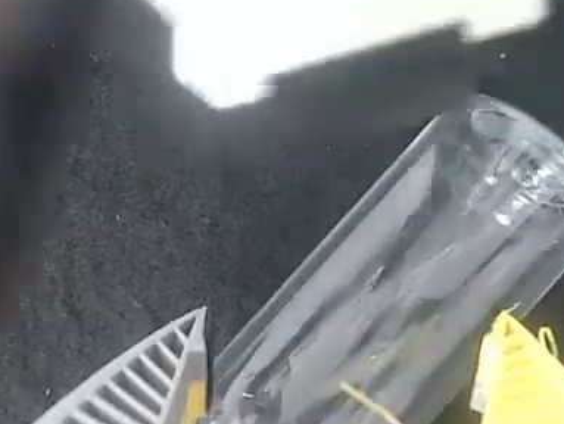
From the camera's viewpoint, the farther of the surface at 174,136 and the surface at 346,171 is the surface at 174,136.
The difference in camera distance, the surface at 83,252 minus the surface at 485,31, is three centimetres.
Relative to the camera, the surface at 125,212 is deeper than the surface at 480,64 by four centimetres.
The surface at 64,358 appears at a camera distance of twenty-three centimetres.
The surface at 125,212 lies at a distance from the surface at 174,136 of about three centimetres.
